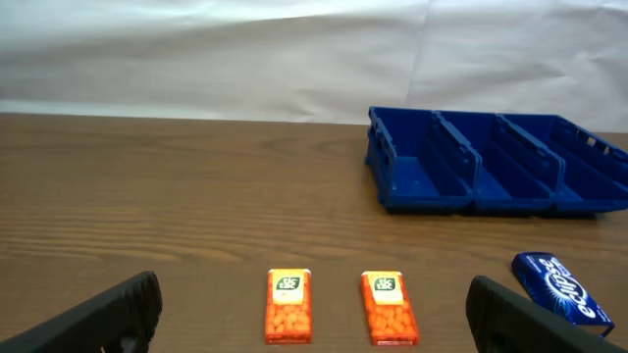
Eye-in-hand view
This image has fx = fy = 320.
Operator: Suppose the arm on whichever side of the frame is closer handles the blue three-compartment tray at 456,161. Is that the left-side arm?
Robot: no
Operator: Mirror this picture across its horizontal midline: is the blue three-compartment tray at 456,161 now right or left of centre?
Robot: right
